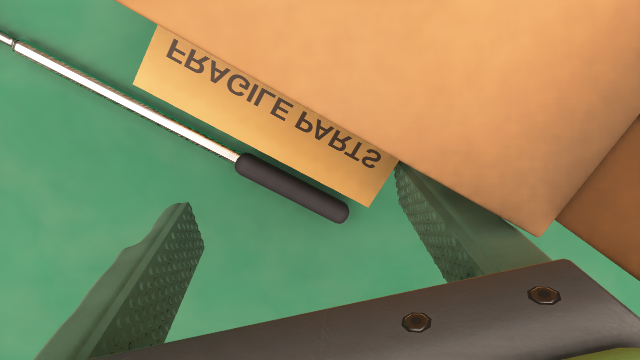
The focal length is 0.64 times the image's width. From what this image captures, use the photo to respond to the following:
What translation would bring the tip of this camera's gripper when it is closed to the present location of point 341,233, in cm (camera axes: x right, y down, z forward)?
(2.4, 2.2, 6.4)

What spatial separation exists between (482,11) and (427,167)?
0.114 feet

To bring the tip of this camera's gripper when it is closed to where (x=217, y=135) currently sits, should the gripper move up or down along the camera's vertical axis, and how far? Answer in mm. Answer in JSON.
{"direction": "up", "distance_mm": 35}

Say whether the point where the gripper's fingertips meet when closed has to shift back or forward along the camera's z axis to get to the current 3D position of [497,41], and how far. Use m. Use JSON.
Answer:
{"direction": "back", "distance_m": 0.098}

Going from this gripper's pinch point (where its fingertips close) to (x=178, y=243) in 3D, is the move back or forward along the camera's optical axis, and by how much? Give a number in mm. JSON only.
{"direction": "back", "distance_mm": 27}

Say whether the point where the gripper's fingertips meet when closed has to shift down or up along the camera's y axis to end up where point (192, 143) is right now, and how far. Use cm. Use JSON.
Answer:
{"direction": "up", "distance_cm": 3.0}

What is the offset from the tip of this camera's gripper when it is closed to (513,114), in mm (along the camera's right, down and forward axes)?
(54, -25, -92)

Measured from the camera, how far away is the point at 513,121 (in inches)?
3.68

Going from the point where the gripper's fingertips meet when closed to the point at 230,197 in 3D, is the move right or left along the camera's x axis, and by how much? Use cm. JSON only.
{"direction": "left", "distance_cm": 4.1}

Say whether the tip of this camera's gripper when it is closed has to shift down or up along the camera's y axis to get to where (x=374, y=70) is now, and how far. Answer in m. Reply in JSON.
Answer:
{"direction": "up", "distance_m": 0.034}

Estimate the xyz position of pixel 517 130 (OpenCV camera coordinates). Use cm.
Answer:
(4.5, -1.1, 9.4)

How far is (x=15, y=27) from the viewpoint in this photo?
0.667 ft

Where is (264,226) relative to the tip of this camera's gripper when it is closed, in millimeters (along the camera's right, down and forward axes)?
(-22, 17, 60)

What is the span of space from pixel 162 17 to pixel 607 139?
0.335 ft

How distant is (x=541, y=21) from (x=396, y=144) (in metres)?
0.039

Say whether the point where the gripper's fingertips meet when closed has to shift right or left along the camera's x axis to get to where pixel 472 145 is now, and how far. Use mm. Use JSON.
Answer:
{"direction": "right", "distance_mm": 46}

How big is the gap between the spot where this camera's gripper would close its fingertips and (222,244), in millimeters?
84

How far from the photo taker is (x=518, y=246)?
0.098 meters

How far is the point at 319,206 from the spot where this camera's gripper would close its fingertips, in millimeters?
44

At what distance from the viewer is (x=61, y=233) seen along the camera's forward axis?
241 mm
